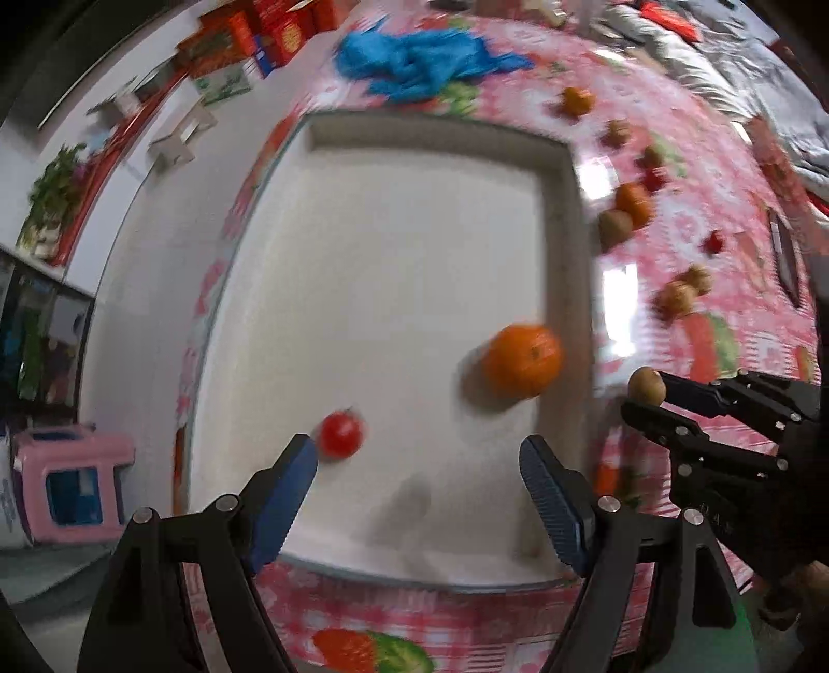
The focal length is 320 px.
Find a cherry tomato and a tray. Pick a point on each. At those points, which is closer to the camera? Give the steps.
Cherry tomato: at (341, 430), depth: about 15.5 cm
Tray: at (401, 237), depth: about 20.0 cm
Compare the depths: 15.5 < 20.0
Answer: cherry tomato
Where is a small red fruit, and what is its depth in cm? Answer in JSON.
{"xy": [657, 176], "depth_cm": 20.1}
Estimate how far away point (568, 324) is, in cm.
18.8
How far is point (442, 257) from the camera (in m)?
0.20
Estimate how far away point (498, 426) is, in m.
0.18
